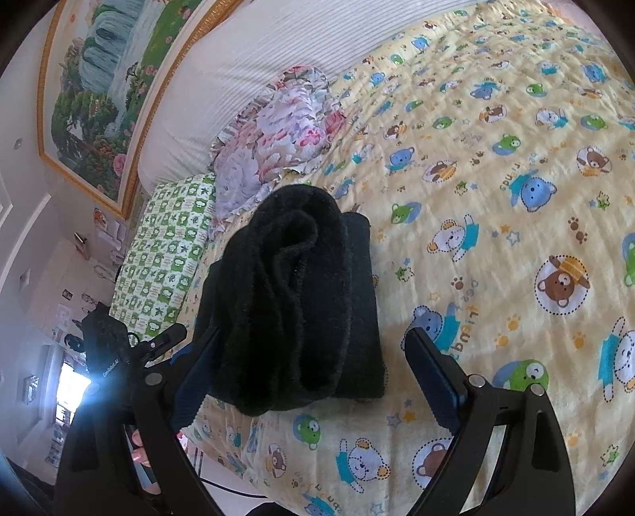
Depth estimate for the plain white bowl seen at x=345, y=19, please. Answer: can't see any plain white bowl
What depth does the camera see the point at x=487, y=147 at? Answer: 14.1 centimetres
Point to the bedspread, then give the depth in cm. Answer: x=495, y=198, 12.0 centimetres
